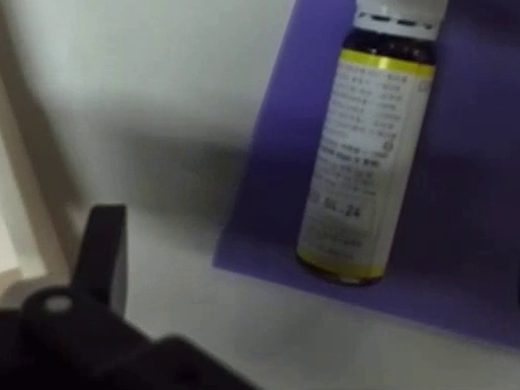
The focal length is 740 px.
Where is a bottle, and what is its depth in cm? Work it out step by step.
Pixel: (385, 57)
Edges: (327, 118), (417, 139)
Apparent size = sqrt((417 - 327)^2 + (139 - 118)^2) = 92 px
Real size ≈ 2.3 cm
Depth = focal length * real size / apparent size = 740 * 2.3 / 92 = 18.5 cm
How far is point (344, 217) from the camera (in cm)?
18.8
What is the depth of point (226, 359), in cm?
22.1
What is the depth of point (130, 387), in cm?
9.0
